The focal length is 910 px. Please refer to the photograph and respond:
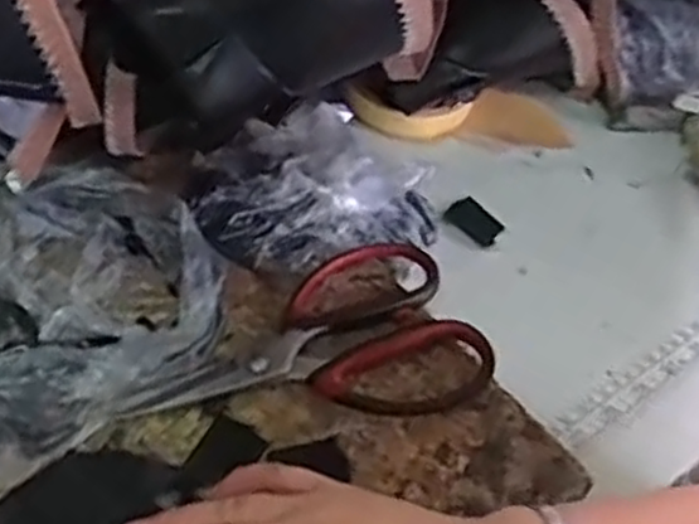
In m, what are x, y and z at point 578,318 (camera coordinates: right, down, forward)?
(0.133, 0.032, 0.546)

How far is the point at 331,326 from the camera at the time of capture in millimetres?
473

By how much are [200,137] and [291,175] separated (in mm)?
71

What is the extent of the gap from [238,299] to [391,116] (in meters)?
0.192

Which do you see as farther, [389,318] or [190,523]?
[389,318]

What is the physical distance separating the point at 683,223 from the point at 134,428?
14.66 inches

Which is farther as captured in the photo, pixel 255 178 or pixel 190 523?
pixel 255 178

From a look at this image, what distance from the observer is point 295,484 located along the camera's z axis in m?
0.396

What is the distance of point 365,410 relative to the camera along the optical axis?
444 mm

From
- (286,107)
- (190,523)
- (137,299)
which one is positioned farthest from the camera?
(137,299)

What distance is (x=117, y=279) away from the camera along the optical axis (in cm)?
46.2

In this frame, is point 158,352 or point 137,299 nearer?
point 158,352

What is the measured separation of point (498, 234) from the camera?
1.882ft

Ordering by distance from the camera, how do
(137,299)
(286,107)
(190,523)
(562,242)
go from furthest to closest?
(562,242) > (137,299) > (286,107) > (190,523)

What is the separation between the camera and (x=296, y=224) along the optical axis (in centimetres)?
50.0

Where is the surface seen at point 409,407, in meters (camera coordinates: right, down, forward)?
(0.029, 0.070, 0.450)

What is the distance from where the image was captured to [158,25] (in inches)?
15.29

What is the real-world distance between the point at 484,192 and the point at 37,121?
0.967 ft

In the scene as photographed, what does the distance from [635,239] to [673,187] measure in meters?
0.058

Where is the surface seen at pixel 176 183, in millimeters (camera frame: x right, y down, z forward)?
(-100, -45, 519)

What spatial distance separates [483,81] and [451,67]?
0.88 inches

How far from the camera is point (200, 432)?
430mm

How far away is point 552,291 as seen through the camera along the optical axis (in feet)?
1.810
